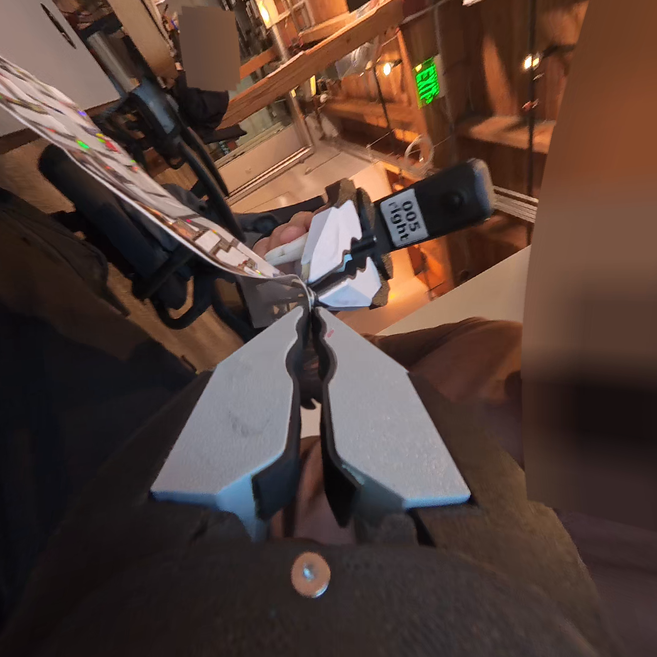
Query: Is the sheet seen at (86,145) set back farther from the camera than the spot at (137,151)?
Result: no
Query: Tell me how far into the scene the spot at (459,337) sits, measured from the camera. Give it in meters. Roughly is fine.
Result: 0.37
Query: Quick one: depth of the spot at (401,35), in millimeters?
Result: 3505
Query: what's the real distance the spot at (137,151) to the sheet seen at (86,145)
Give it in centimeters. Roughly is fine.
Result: 316
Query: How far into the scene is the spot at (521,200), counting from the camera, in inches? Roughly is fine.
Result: 129
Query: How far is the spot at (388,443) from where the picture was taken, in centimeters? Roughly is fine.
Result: 7
